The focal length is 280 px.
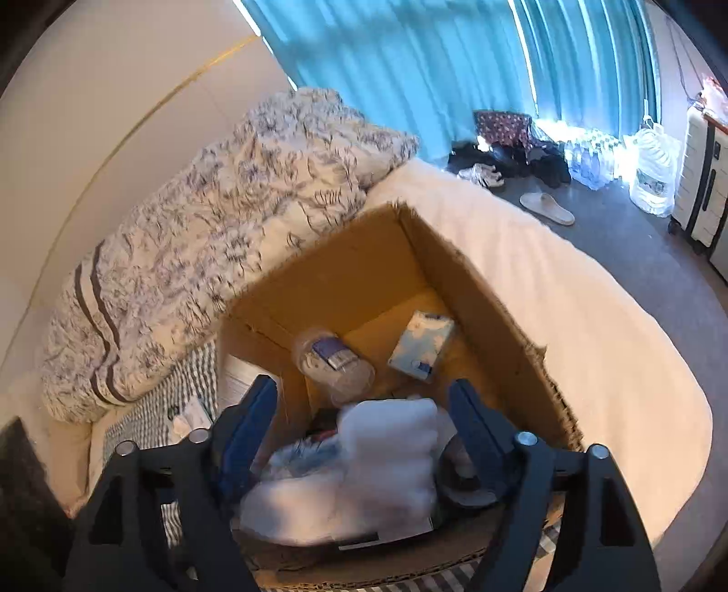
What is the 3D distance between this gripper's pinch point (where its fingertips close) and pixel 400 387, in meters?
0.186

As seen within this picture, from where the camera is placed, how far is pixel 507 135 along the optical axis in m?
1.291

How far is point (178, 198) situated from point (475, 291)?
801 mm

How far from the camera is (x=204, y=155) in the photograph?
64.5cm

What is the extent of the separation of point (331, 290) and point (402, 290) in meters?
0.089

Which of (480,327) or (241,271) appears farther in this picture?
(241,271)

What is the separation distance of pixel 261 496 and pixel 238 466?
105 millimetres

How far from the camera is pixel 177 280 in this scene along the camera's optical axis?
55.9cm

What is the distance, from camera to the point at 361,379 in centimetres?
30.0

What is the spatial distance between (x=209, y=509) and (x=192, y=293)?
569 millimetres

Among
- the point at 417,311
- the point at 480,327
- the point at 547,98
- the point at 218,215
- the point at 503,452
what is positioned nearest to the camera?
the point at 503,452

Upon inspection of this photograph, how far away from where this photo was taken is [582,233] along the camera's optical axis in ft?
2.979

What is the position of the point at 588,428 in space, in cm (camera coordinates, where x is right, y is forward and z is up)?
(22.3, 19.1, -12.2)

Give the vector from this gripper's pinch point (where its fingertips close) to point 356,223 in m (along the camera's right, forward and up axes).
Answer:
(-0.008, 0.129, 0.114)

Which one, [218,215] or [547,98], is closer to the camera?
[218,215]

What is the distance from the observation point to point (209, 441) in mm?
67

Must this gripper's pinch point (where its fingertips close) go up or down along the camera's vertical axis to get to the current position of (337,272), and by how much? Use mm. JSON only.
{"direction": "up", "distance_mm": 71}

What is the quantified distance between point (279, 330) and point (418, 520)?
256 millimetres

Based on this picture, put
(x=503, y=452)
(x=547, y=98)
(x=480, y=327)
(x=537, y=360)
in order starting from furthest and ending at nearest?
(x=547, y=98)
(x=480, y=327)
(x=537, y=360)
(x=503, y=452)

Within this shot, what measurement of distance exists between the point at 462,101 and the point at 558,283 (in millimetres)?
1577

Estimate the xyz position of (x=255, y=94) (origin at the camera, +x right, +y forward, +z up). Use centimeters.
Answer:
(-44.5, 84.8, 86.9)

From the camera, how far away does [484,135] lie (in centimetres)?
139.1

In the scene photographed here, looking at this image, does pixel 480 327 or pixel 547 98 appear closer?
pixel 480 327

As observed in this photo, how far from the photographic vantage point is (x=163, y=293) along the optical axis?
574 mm

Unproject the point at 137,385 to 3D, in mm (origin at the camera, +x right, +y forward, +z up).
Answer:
(-572, 514, -201)

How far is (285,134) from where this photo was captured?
54.8 centimetres

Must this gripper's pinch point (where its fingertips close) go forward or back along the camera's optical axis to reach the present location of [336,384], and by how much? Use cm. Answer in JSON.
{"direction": "forward", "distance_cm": 15.9}
